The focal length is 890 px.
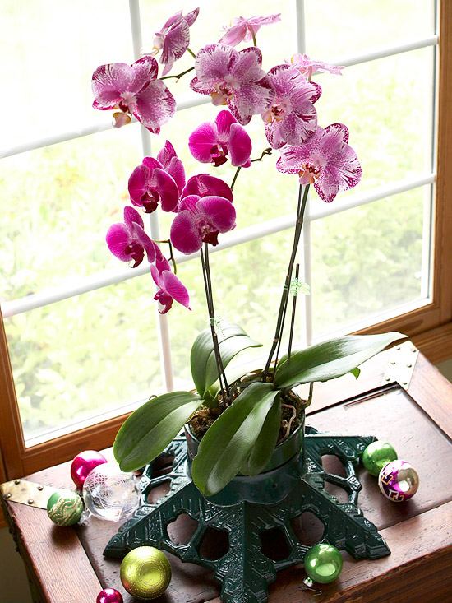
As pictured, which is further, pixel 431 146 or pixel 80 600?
pixel 431 146

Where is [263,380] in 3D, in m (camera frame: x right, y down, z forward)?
(0.05, 0.10, 1.14)

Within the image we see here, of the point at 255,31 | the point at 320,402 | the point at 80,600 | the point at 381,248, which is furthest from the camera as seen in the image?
the point at 381,248

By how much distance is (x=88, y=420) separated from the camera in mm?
1576

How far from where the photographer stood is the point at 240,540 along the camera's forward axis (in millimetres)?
1102

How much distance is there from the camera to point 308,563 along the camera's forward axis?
3.53 ft

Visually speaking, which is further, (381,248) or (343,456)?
(381,248)

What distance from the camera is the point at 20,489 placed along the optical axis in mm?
1283

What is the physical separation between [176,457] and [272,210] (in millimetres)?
718

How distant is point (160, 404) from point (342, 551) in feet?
0.97

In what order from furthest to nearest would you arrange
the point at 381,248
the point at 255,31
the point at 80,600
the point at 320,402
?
1. the point at 381,248
2. the point at 320,402
3. the point at 80,600
4. the point at 255,31

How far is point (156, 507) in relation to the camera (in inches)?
45.7

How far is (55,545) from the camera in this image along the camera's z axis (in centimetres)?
118

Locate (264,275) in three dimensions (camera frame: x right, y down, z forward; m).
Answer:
(0.08, -0.06, 1.92)

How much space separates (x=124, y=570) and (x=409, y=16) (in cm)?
106

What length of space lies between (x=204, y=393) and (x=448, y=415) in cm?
42

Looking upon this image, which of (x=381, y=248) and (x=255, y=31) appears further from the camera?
(x=381, y=248)

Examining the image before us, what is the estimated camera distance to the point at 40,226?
1484 millimetres

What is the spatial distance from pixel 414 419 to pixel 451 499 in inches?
6.8

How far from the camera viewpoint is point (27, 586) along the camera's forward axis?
1.64m

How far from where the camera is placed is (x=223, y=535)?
1177 millimetres

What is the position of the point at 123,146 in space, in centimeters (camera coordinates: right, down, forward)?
(-17, -26, 151)

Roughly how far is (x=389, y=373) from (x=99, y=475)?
503 millimetres
